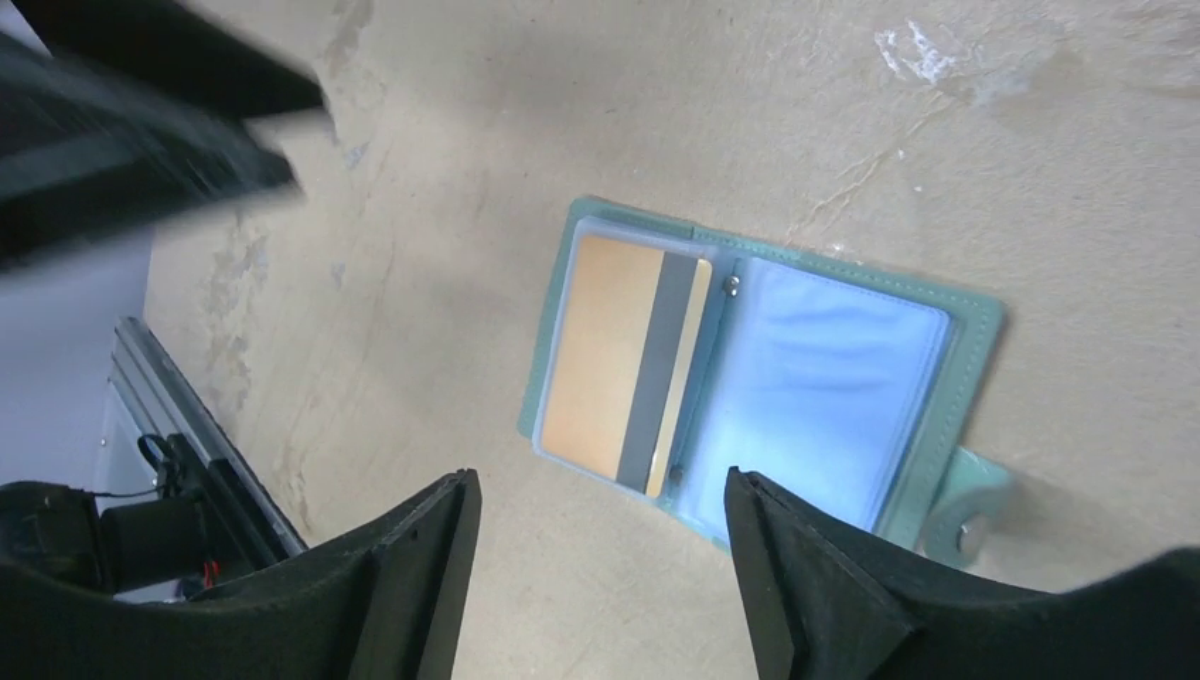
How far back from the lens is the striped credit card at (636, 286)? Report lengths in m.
0.216 meters
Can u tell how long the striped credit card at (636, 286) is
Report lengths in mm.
84 millimeters
